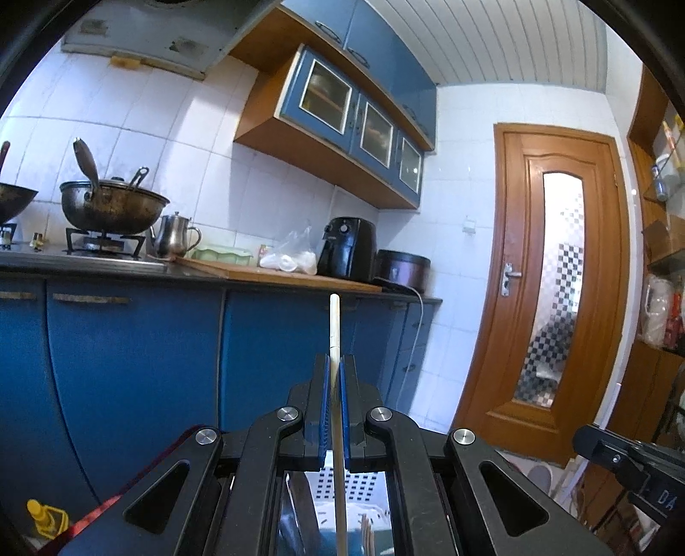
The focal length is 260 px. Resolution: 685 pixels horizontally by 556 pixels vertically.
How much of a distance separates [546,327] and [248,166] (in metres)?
1.64

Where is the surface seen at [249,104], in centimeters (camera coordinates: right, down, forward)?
(-37.0, -79.6, 86.6)

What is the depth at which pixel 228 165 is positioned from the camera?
927 millimetres

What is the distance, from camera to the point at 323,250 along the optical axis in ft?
3.56

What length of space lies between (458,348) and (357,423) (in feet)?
4.88

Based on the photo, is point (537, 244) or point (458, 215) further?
point (458, 215)

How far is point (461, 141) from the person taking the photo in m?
1.36

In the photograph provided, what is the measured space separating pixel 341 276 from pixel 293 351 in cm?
47.8

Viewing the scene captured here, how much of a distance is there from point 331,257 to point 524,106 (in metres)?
1.63

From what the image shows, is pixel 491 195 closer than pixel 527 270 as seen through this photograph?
No

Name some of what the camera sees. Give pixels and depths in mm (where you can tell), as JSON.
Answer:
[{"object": "pale wooden chopstick", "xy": [335, 325], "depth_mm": 134}, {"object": "kettle", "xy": [174, 240], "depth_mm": 729}, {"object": "wok", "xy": [111, 205]}, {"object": "wooden door", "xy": [557, 278], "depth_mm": 1024}, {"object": "white perforated basket", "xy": [358, 483], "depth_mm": 245}, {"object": "air fryer", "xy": [349, 248], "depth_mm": 1088}]

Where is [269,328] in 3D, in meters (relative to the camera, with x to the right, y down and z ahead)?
(-0.161, 0.084, 0.612)

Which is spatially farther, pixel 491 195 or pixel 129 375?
pixel 491 195

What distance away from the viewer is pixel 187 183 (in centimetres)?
81.7

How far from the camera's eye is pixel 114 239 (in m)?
0.51

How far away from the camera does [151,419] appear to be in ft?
1.32

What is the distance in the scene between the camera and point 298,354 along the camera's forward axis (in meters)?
0.70

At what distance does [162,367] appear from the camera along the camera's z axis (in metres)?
0.42
